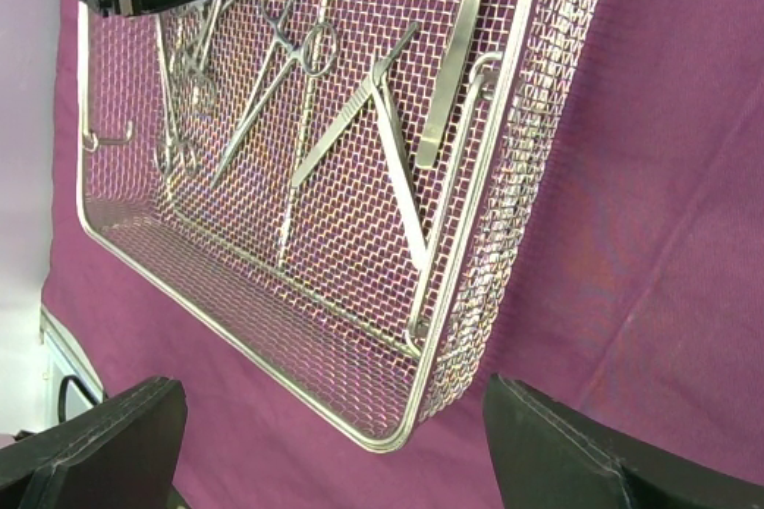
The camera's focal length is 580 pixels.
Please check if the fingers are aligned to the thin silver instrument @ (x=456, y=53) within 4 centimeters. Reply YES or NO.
NO
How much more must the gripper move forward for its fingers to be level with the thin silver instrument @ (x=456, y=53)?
7.3 inches
